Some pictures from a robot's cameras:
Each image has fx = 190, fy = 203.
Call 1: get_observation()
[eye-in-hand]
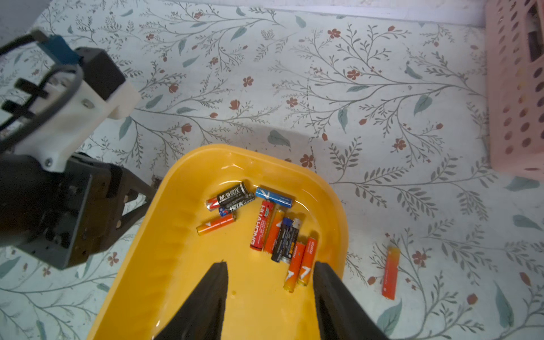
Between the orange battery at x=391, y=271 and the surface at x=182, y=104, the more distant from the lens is the surface at x=182, y=104.
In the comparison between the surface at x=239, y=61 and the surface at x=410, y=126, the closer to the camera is the surface at x=410, y=126.
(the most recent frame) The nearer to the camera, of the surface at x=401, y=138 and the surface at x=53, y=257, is the surface at x=53, y=257.
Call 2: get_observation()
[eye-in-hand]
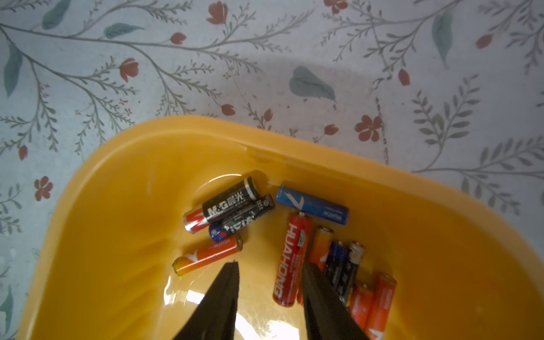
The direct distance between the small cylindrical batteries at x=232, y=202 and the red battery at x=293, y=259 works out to 46 mm.
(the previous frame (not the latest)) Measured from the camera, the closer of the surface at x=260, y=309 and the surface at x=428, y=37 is the surface at x=260, y=309.
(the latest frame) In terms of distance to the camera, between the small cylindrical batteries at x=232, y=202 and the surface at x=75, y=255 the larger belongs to the small cylindrical batteries at x=232, y=202.
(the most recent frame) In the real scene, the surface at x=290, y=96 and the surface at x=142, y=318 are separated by 168 mm, point to point.
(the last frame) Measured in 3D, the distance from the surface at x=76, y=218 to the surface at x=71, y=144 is 108 mm.
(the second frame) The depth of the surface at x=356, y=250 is 110 mm.
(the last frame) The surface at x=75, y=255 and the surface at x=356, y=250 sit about 135 mm from each other.
